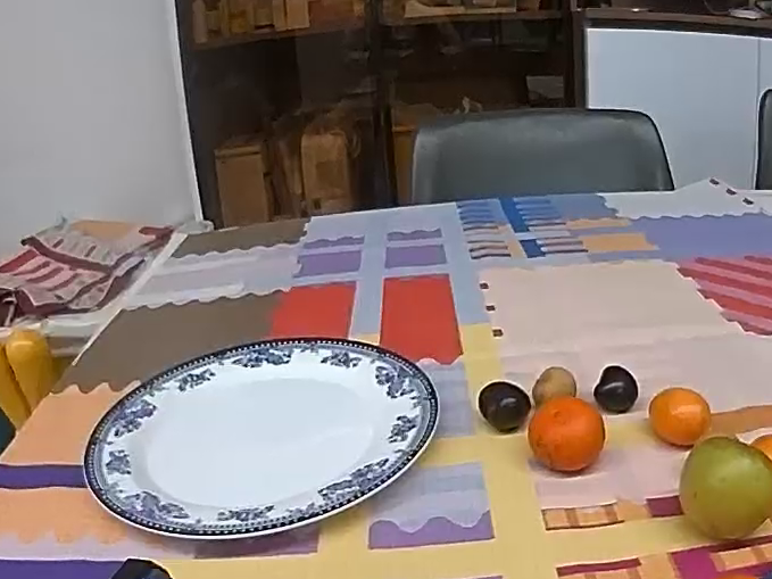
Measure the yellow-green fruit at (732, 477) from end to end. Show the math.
Physical span ~ 4.5 cm
Edge pixels: (702, 532), (750, 446)
Span in the image = sqrt((750 - 702)**2 + (532 - 446)**2) = 98 px
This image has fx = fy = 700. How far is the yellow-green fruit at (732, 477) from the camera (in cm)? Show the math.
Depth = focal length * physical span / span in the image = 700 * 4.5 / 98 = 32.1 cm
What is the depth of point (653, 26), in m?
1.264
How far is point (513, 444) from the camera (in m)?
0.399
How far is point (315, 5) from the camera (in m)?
1.347
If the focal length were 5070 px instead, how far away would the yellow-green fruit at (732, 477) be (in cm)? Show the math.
Depth = focal length * physical span / span in the image = 5070 * 4.5 / 98 = 232.8 cm
